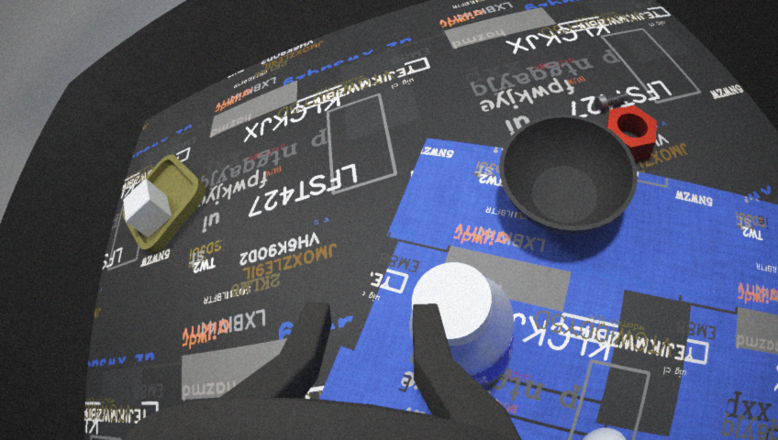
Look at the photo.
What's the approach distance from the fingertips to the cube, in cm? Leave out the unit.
21.4

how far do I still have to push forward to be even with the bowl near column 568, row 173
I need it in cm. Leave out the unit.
15.9

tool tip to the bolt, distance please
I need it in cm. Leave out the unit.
27.6

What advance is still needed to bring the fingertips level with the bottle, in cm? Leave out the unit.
1.5

